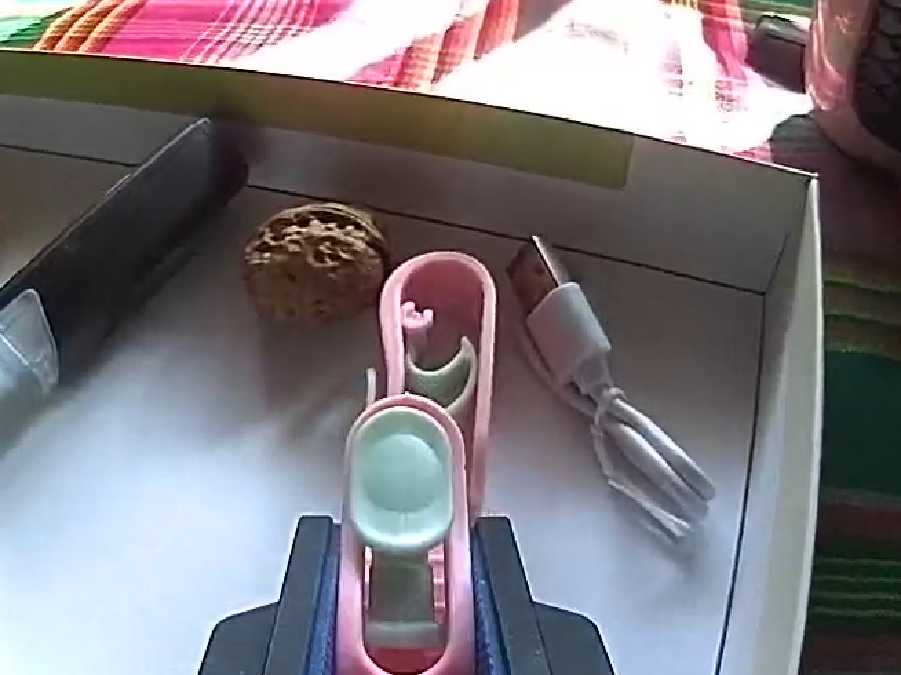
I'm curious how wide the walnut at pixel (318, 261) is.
Somewhere near 3 centimetres.
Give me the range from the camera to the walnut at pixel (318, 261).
Depth: 16 centimetres.
